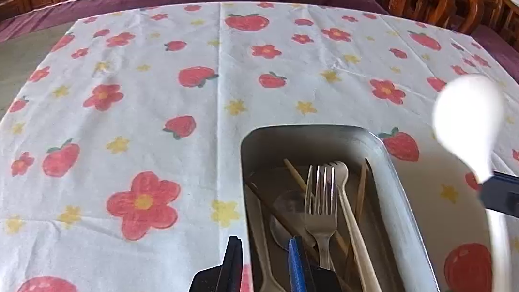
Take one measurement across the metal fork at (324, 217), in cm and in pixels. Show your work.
Real span ≈ 2.6 cm
Edge pixels: (304, 217), (336, 217)
Span in pixels = 336 - 304 = 32 px
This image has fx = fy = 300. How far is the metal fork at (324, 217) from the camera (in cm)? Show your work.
Distance from the camera = focal length * real span / span in pixels = 300 * 2.6 / 32 = 24.4 cm
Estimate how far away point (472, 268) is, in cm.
22.6
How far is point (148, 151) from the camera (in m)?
0.285
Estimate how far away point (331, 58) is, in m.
0.425
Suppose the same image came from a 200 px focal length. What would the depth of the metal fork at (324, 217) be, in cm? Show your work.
Distance from the camera = focal length * real span / span in pixels = 200 * 2.6 / 32 = 16.2 cm
